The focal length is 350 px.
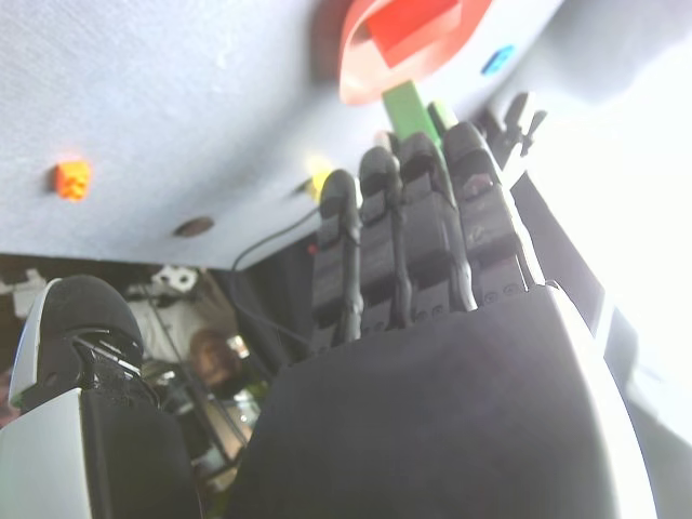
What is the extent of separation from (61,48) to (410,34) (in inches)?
7.80

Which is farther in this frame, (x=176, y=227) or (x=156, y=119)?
(x=176, y=227)

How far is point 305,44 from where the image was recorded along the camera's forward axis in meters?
0.247

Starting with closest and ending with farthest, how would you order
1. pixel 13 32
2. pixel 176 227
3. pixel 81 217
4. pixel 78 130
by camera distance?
pixel 13 32, pixel 78 130, pixel 81 217, pixel 176 227

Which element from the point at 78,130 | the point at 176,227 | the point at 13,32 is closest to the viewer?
the point at 13,32

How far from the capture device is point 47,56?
16.1cm

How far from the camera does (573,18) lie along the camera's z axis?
0.404 metres

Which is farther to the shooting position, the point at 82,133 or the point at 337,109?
the point at 337,109

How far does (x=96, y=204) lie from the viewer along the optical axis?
29.1 centimetres

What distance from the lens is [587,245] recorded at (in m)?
0.563

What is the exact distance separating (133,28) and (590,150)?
1.709ft

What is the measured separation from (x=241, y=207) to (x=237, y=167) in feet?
0.370

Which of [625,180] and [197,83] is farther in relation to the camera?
[625,180]

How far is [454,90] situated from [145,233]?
41.3 cm

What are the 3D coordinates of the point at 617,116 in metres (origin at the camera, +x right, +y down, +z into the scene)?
(0.300, -0.194, 0.427)

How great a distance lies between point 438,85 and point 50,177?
0.388m

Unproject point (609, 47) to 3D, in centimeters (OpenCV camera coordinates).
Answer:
(26.7, -25.6, 39.1)

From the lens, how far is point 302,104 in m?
0.314

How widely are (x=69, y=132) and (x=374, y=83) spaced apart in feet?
0.762

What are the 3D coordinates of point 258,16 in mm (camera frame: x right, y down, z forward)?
(-64, -150, 204)

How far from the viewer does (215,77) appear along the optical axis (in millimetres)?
230

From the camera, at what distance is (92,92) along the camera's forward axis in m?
0.192

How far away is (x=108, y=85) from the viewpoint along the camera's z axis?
0.194 m
